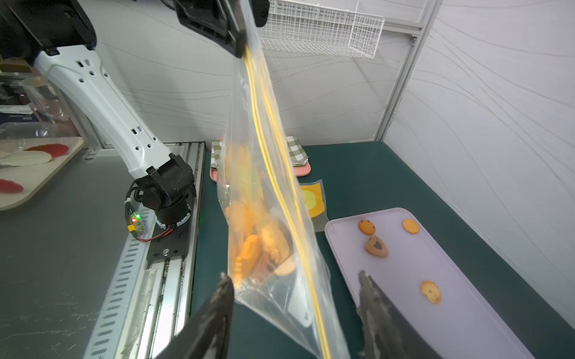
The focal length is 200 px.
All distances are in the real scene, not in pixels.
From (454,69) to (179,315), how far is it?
35.02 inches

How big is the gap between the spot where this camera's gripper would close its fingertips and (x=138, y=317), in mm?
383

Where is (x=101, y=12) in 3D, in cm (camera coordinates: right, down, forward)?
(-44.9, -34.9, 46.5)

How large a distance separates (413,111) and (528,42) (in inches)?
12.43

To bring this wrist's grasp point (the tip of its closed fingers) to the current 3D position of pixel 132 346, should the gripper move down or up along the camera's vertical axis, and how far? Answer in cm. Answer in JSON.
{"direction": "down", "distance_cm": 18.9}

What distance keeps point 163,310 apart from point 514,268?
793 mm

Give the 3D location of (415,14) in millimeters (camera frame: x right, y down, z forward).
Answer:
(403, -502, 674)

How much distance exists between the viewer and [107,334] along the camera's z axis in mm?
308

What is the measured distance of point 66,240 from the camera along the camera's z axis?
400 mm

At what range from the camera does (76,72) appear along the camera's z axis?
0.926 feet

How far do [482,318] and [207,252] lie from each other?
568 mm

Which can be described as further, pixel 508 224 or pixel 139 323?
pixel 508 224

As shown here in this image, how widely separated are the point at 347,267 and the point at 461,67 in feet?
2.053

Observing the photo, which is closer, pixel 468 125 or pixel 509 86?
pixel 509 86

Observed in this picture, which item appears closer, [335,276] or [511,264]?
[335,276]

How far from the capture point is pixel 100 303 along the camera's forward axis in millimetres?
334

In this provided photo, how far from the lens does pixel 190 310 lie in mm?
351

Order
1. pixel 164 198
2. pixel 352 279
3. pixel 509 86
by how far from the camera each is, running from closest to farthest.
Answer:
pixel 164 198 < pixel 352 279 < pixel 509 86

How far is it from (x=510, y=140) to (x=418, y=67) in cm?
37.3

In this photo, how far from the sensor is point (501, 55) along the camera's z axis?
0.501m

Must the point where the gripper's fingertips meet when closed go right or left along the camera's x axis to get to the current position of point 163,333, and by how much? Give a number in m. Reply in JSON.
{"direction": "left", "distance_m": 0.207}

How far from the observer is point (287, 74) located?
0.658 metres

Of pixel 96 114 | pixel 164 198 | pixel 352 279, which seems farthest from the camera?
pixel 352 279

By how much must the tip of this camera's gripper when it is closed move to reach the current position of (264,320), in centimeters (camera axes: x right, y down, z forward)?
(-5.2, 18.4, 25.3)

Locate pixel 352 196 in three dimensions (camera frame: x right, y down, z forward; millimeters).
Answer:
(177, 61, 616)

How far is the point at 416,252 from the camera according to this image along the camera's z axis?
49.8 centimetres

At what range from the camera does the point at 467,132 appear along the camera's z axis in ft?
1.921
